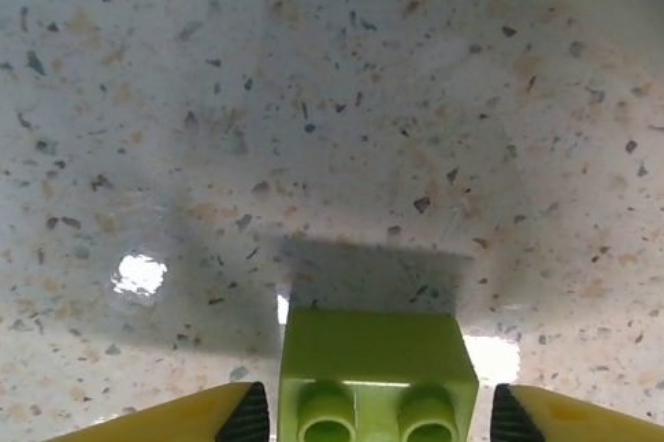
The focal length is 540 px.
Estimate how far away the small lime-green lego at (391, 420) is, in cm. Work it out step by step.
Real size: about 3.1 cm
Opposite edges: (278, 415), (470, 424)
Apparent size = sqrt((470 - 278)^2 + (424 - 415)^2) = 192 px
Depth = focal length * real size / apparent size = 540 * 3.1 / 192 = 8.7 cm
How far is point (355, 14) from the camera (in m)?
0.078
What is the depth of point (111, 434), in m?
0.069
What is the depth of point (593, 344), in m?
0.106
